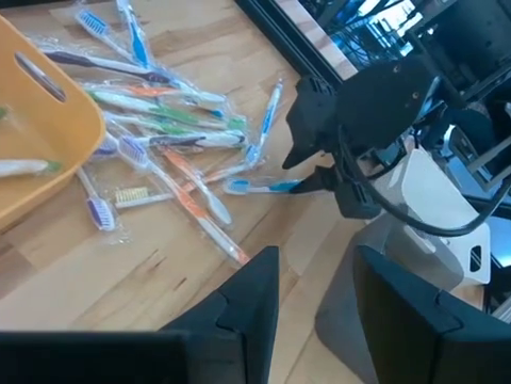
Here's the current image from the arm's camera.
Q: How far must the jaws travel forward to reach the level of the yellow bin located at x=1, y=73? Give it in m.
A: approximately 0.176 metres
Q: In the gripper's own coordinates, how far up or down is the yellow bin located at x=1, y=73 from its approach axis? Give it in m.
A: up by 0.054 metres
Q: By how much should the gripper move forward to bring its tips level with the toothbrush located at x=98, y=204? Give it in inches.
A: approximately 7.1 inches
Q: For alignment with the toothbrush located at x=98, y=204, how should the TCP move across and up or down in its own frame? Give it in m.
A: left by 0.178 metres / down by 0.054 metres
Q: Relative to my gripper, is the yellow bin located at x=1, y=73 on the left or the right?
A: left
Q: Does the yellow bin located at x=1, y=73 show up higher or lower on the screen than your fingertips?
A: higher
